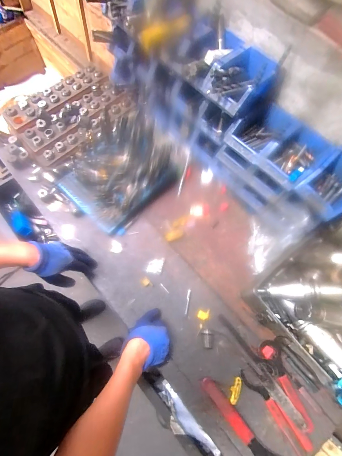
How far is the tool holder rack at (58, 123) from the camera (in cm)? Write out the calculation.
Edge pixels: (21, 146), (107, 75)
True size ~ 37.4 cm
Apparent size = sqrt((107 - 21)**2 + (146 - 75)**2) = 112 px
Focal length ~ 220 px
Depth = focal length * true size / apparent size = 220 * 37.4 / 112 = 73.5 cm
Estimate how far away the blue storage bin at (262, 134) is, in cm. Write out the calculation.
Edge pixels: (239, 152), (285, 110)
True size ~ 16.1 cm
Apparent size = sqrt((285 - 239)**2 + (152 - 110)**2) = 62 px
Depth = focal length * true size / apparent size = 220 * 16.1 / 62 = 57.1 cm
